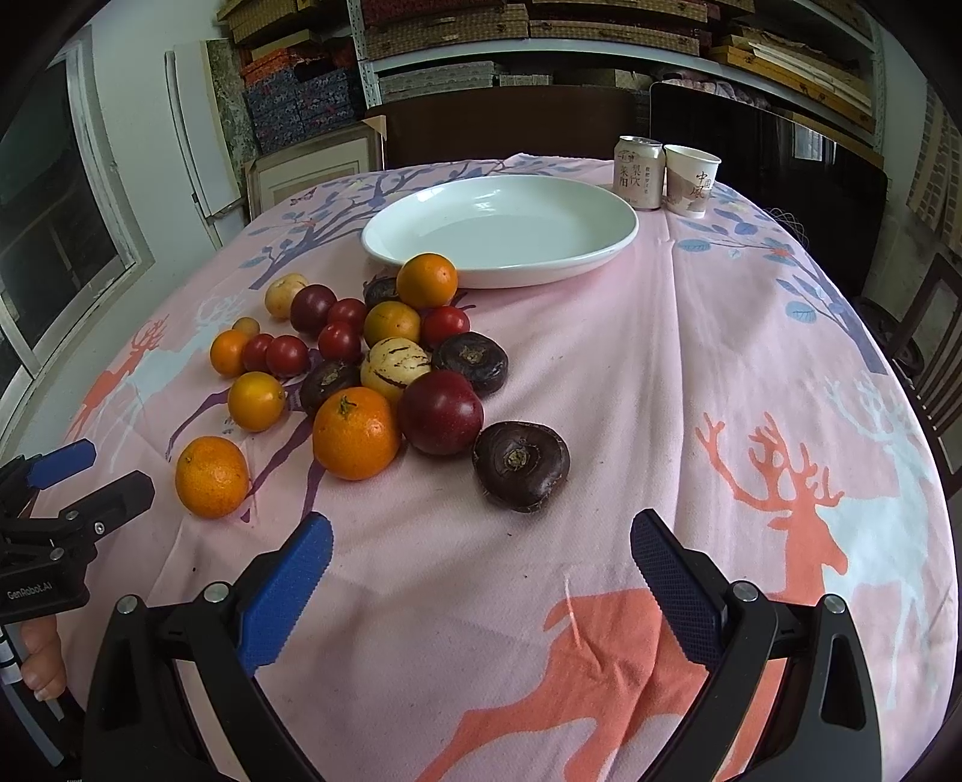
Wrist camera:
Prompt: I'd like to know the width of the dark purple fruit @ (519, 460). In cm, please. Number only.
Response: 4.1

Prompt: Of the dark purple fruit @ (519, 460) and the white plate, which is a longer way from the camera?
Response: white plate

